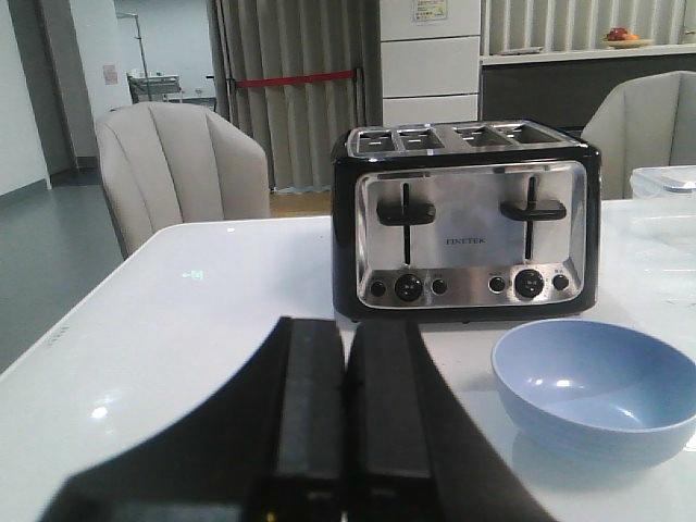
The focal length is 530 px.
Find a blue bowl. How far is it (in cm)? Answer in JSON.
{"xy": [595, 385], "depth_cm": 41.3}
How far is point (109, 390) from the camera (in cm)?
47.0
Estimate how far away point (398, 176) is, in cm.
49.3
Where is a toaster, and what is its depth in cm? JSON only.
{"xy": [468, 223], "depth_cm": 50.5}
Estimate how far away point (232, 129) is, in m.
1.659
